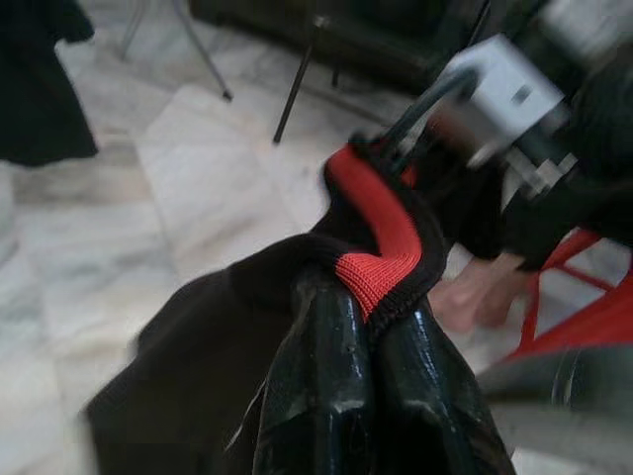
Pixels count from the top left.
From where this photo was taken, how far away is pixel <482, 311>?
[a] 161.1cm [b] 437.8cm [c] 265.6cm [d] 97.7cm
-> d
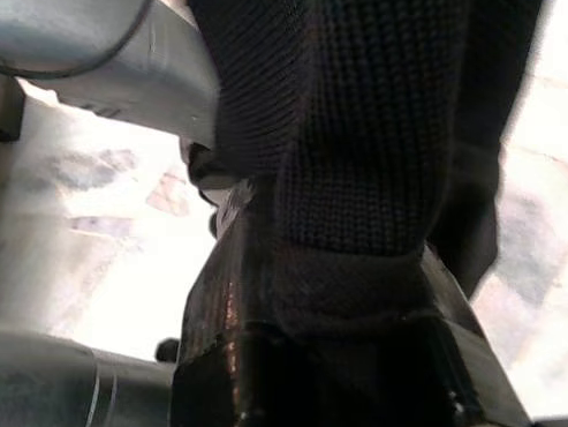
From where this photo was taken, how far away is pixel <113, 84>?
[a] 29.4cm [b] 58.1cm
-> a
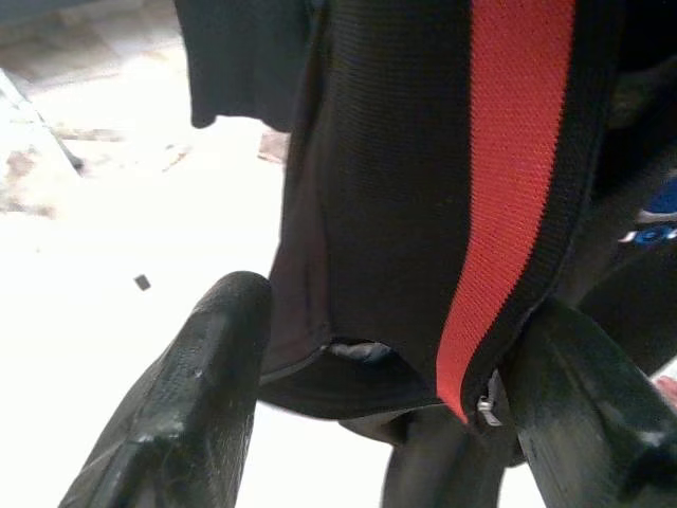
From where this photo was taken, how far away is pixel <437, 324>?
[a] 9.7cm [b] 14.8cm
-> a
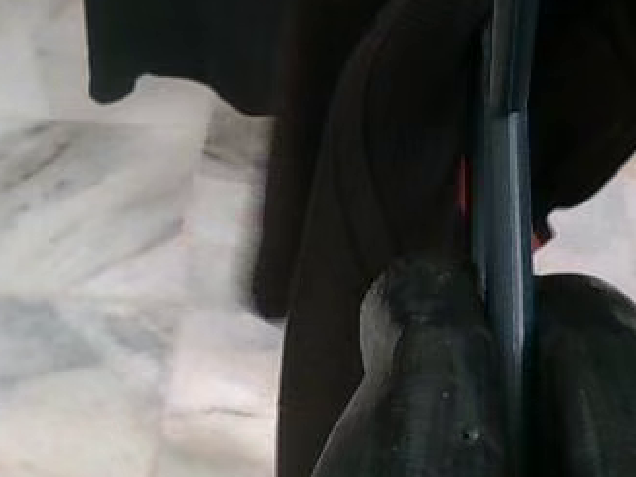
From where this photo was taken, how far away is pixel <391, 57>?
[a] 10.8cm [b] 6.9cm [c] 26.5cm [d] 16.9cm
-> a
